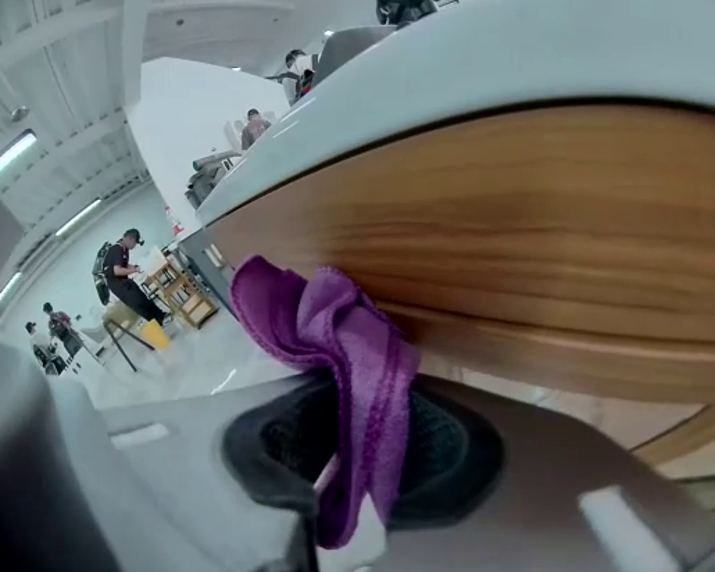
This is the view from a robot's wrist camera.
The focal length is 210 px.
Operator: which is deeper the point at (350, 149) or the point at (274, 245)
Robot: point at (274, 245)
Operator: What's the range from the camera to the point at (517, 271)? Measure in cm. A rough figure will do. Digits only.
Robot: 6
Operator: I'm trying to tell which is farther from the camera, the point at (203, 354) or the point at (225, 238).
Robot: point at (203, 354)
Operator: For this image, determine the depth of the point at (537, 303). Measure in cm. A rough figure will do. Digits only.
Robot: 7
